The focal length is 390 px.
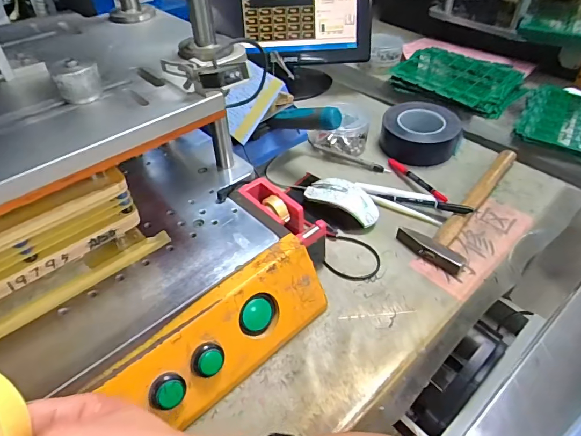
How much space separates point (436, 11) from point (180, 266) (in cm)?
96.1

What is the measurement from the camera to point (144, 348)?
357 mm

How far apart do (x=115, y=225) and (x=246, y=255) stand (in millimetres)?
138

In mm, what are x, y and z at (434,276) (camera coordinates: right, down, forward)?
(187, 77, 514)

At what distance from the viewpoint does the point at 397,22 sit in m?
1.323

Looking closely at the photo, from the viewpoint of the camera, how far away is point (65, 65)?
35.0 cm

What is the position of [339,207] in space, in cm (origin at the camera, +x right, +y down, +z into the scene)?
(7.1, -1.5, 57.0)

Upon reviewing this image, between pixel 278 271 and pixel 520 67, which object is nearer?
pixel 278 271

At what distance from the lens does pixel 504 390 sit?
52.7 cm

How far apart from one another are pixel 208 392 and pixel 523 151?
746mm

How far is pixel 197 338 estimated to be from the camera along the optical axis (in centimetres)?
38.1

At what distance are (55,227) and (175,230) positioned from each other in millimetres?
132

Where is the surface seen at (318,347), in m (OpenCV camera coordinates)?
(0.031, 0.147, 0.448)

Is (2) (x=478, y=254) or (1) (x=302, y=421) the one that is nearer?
(1) (x=302, y=421)

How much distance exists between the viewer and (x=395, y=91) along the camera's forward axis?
88.3 centimetres

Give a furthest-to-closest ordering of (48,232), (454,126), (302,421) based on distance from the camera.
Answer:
1. (454,126)
2. (302,421)
3. (48,232)

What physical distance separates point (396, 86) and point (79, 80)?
70.1cm

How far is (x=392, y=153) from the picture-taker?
696mm

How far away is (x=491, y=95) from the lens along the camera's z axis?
0.810m

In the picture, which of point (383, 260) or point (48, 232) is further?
point (383, 260)

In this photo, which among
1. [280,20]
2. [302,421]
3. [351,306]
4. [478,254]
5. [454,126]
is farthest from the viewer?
[280,20]

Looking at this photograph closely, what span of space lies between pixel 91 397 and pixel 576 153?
31.69 inches

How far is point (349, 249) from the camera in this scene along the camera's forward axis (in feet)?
1.806
